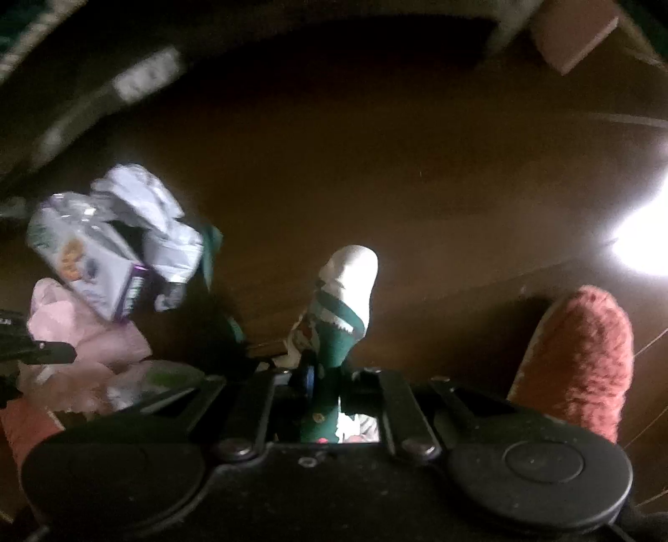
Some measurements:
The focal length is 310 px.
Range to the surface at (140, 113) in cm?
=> Approximately 24.5 cm.
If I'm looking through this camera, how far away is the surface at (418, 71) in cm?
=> Approximately 22.8 cm.
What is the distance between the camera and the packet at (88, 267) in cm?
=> Approximately 18.5 cm.
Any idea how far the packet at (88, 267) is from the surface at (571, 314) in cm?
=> Approximately 39.3 cm.
